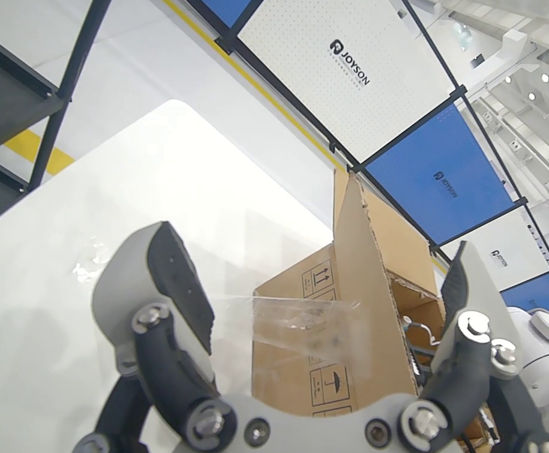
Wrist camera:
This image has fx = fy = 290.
depth of the point at (462, 170)
In feet, please.
8.6 feet
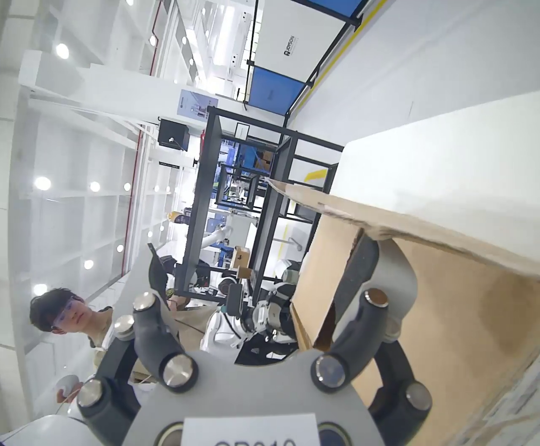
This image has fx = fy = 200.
depth of the point at (345, 32)
In feet, please.
7.7 feet
